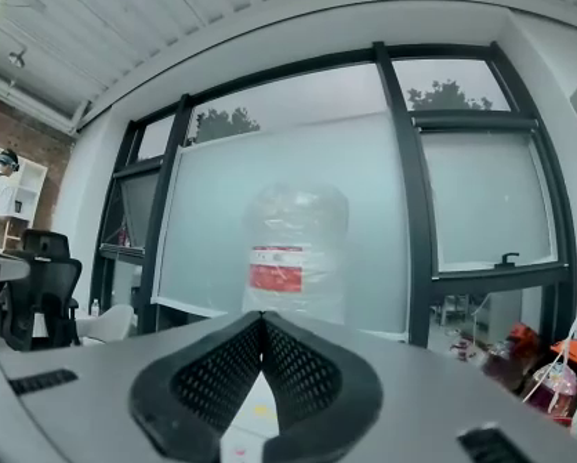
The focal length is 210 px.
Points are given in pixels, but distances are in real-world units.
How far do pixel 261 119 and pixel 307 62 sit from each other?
55.4cm

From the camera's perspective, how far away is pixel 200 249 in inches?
50.53

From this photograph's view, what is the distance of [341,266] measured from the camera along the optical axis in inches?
18.99

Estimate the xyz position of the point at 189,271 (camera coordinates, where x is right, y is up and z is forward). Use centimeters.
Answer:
(-65.0, -27.6, 128.8)

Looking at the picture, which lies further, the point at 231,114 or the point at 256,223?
the point at 231,114

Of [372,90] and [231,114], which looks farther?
[231,114]

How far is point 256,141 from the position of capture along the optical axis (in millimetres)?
1285

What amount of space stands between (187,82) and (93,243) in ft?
5.855

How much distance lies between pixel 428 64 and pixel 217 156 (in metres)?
1.628

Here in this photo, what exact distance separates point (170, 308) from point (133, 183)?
4.254 ft

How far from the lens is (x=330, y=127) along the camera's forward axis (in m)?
1.137

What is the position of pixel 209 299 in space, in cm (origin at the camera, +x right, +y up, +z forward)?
(-48.4, -42.7, 121.3)

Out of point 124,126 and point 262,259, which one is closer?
point 262,259

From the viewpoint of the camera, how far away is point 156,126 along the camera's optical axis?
5.853 ft

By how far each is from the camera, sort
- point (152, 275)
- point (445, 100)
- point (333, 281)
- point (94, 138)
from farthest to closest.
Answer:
1. point (94, 138)
2. point (152, 275)
3. point (445, 100)
4. point (333, 281)

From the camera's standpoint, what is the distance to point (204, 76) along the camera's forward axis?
1.381 m

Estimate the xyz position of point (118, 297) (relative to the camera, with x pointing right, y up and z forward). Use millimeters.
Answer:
(-1712, -718, 1695)

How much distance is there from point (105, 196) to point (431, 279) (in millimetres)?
2660

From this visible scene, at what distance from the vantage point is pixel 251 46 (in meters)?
1.147

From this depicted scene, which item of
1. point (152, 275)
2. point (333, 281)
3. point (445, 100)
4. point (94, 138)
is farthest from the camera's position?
point (94, 138)

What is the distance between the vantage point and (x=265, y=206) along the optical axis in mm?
481

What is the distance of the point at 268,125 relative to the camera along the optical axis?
1.320 meters

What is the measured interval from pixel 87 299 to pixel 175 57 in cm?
237.6
